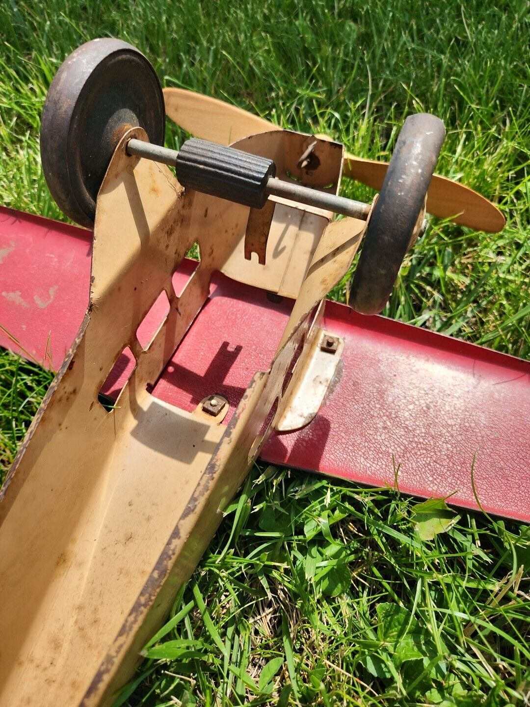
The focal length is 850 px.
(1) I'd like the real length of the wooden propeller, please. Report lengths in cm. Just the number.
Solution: 16.7
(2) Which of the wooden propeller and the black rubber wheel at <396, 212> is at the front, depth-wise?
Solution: black rubber wheel
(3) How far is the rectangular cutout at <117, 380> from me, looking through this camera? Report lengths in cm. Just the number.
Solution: 35.1
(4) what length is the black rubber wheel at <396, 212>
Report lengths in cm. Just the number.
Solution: 7.0
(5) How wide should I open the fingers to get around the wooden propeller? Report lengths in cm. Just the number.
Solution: 2.1
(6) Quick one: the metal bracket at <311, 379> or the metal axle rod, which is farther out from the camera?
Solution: metal bracket
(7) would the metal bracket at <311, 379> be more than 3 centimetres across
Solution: No
